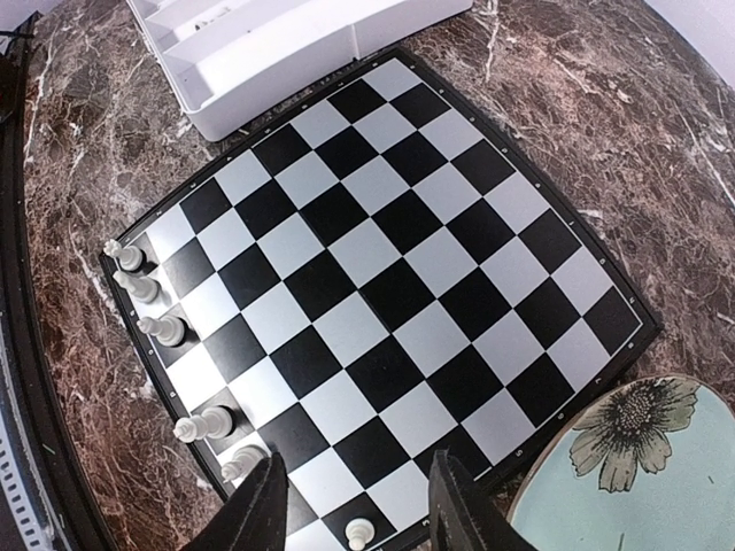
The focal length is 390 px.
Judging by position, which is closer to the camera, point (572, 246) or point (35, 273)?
point (572, 246)

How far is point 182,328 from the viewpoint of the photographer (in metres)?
0.226

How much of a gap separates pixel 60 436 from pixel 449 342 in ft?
0.997

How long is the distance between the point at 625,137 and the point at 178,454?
15.88 inches

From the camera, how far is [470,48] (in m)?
0.283

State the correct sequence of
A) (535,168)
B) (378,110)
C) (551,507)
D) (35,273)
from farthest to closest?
(35,273) > (378,110) > (535,168) > (551,507)

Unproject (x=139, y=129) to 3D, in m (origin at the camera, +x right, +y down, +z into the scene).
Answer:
(-0.195, -0.132, 0.299)

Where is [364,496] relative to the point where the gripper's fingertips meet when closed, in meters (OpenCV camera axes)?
(0.004, 0.070, 0.101)

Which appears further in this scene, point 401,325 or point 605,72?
point 605,72

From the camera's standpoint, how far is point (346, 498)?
0.195 metres

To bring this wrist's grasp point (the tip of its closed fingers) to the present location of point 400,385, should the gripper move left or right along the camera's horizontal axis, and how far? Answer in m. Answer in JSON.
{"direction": "right", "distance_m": 0.023}

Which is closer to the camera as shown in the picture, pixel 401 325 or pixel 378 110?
pixel 401 325

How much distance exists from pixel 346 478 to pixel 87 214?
29.2 centimetres

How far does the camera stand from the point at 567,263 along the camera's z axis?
0.704 feet

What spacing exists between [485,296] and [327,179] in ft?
0.394

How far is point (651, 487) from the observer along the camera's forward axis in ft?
0.589

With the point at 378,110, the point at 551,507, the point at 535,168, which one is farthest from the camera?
the point at 378,110

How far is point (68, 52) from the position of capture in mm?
360

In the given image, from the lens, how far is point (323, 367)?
0.704 ft

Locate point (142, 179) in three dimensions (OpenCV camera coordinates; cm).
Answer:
(-17.5, -7.9, 28.3)

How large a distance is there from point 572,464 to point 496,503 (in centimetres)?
5.1

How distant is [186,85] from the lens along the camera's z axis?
0.979 ft

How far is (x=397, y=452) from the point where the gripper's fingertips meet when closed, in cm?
11.6

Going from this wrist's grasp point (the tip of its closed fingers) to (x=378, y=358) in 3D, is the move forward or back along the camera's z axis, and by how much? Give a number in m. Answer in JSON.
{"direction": "forward", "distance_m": 0.119}

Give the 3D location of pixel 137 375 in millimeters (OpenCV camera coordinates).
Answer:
(-155, 70, 242)

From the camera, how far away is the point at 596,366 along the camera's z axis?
0.648 ft

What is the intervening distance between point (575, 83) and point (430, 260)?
210 millimetres
